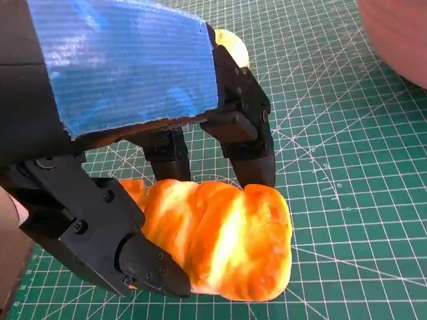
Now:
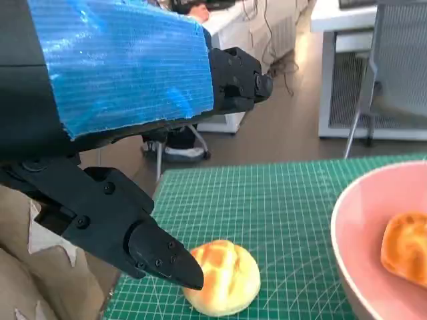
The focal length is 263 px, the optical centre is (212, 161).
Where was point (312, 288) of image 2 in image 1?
[308, 63]
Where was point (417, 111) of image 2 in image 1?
out of view
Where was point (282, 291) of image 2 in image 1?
[274, 72]
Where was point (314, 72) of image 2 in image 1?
out of view
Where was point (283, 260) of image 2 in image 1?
[274, 48]
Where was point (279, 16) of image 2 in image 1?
out of view
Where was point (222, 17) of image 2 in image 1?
out of view
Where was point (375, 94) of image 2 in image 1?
out of view
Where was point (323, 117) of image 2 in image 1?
out of view
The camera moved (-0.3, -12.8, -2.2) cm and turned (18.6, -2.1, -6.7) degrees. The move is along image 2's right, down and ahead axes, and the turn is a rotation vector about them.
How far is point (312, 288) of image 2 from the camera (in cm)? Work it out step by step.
Match in image 1: (308, 63)
Lens distortion: small
Corrected for the turn = (308, 63) rotated by (-18.6, 2.1, 6.7) degrees = (319, 163)
Disparity in y = 163 - 288 = -125 px
Pixels from centre = 163 - 161 = 2 px
Depth = (focal length * move down - pixels from centre * move ahead) / disparity = (263 * (-12.8) - 2 * (-2.2)) / (-125) = (-3366.4 - (-4.4)) / (-125) = -3362 / (-125) = 26.9 cm
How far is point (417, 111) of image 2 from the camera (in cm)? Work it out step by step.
Match in image 1: out of view, so can't triangulate
Depth: about 93.8 cm
